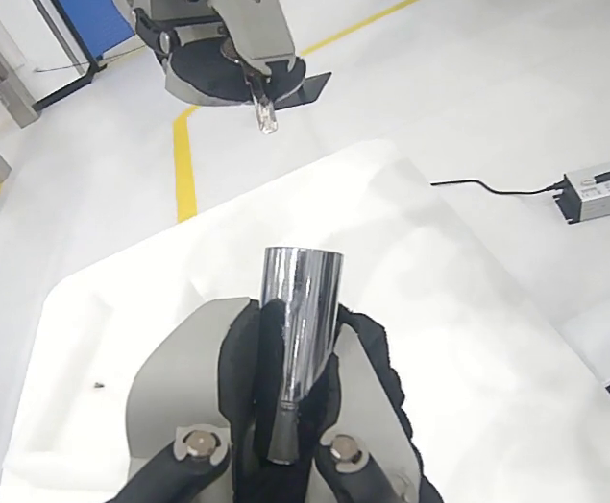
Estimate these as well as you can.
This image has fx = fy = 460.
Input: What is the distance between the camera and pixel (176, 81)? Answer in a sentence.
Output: In camera coordinates, pixel (176, 81) has a depth of 20.3 centimetres.
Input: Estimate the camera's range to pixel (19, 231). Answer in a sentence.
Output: The estimated depth of pixel (19, 231) from the camera is 269.4 centimetres.
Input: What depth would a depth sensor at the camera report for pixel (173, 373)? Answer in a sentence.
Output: The depth at pixel (173, 373) is 8.8 centimetres.
